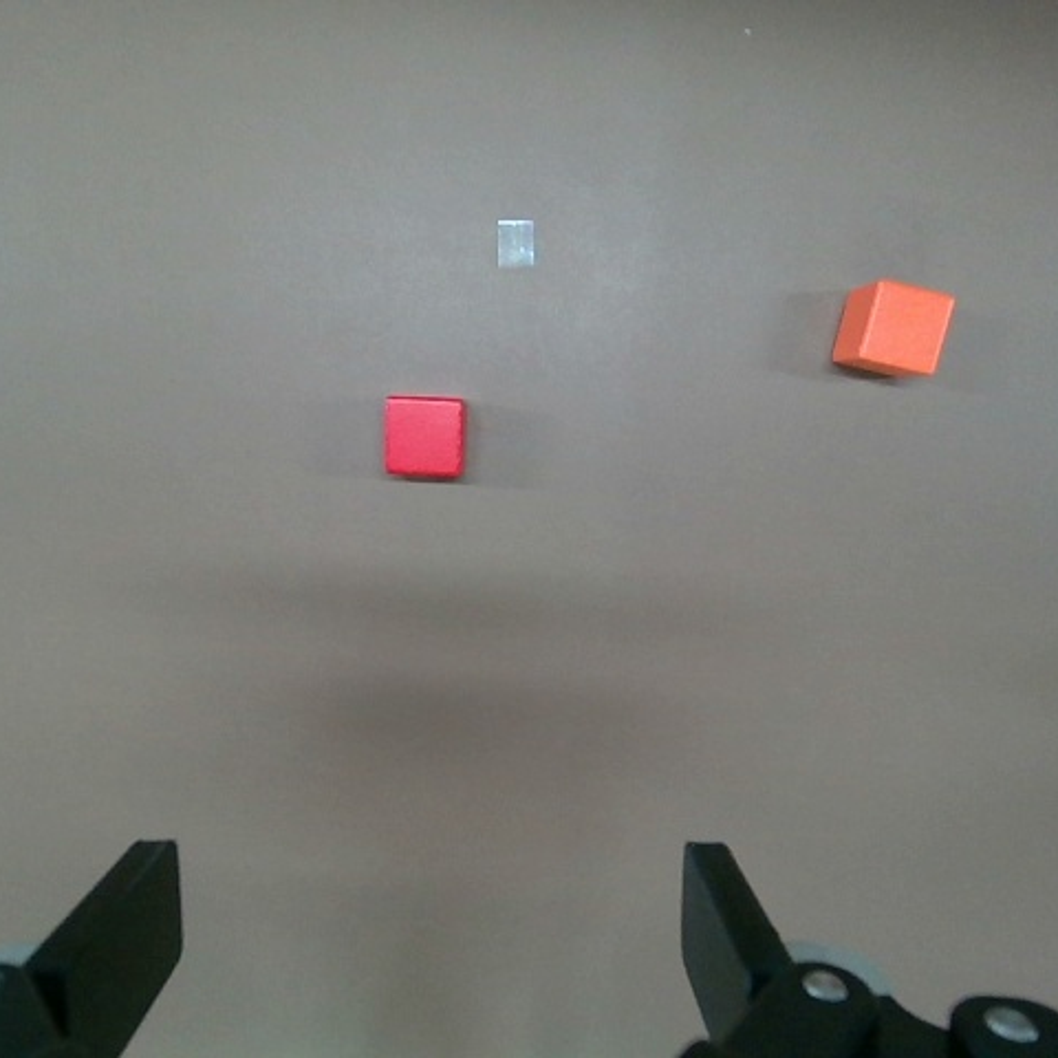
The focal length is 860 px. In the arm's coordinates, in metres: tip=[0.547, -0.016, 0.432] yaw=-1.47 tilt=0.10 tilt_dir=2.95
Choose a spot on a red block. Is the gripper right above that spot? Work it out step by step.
Red block: pixel (424, 428)
Going straight down, the gripper lands at: (490, 512)
Gap right in the image ≈ -0.040 m
Gap up in the image ≈ 0.060 m
Image right, in the arm's axes = (cos(yaw), sin(yaw)) = (cos(-1.47), sin(-1.47)) = (0.101, -0.995)
Image up, in the arm's axes = (-sin(yaw), cos(yaw)) = (0.995, 0.101)
Move = gap right × image right + gap up × image up = -0.040 × (0.101, -0.995) + 0.060 × (0.995, 0.101) = (0.056, 0.046) m
New position = tip + move = (0.547, -0.016) + (0.056, 0.046) = (0.603, 0.030) m
Distance to move = √(0.056² + 0.046²) = 0.072 m
Lined up (within 0.02 m)? 0.072 ≥ 0.02, so no
